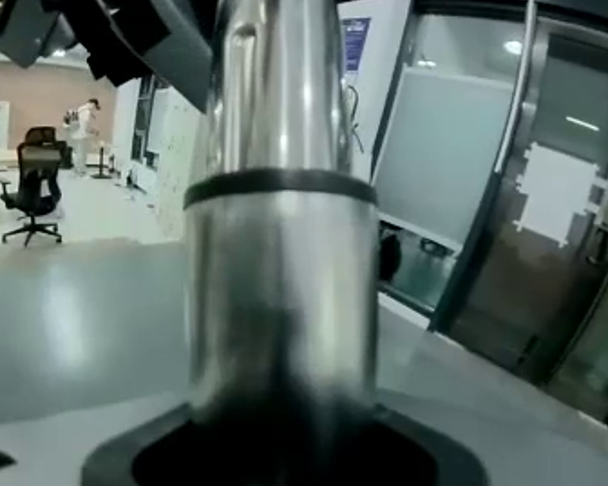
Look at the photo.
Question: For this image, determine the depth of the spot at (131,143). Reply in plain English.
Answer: 5.54 m or so.

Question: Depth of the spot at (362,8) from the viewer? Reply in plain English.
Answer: 1.76 m, roughly.

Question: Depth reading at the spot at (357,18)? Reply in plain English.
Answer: I'd say 1.80 m.

